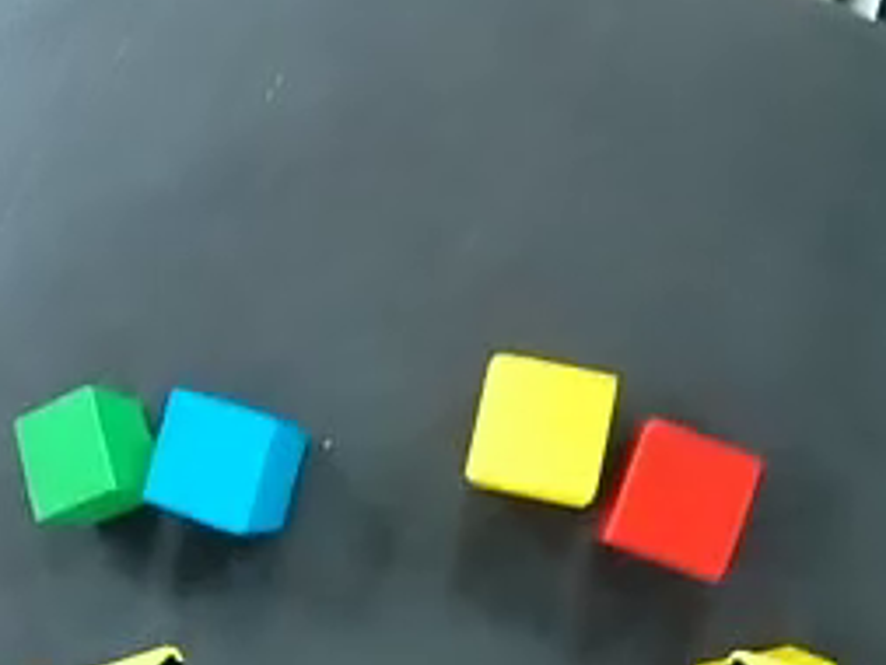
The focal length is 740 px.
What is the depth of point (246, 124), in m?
0.228
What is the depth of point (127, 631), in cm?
20.1
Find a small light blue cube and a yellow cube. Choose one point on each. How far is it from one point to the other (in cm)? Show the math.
Small light blue cube: at (225, 456), depth ≈ 17.6 cm
Yellow cube: at (544, 414), depth ≈ 16.9 cm
Offset in the image plane ≈ 7.8 cm
Depth offset = 17.6 - 16.9 = 0.7 cm
Distance = √(offset in the image plane² + depth offset²) = √(7.8² + 0.7²) = 7.8 cm
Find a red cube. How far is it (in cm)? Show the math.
Pixel: (684, 491)
Edges: (661, 560), (706, 439)
Apparent size = √((706 - 661)² + (560 - 439)²) = 129 px
Real size ≈ 3.0 cm
Distance from the camera = focal length × real size / apparent size = 740 × 3.0 / 129 = 17.2 cm
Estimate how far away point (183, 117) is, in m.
0.231
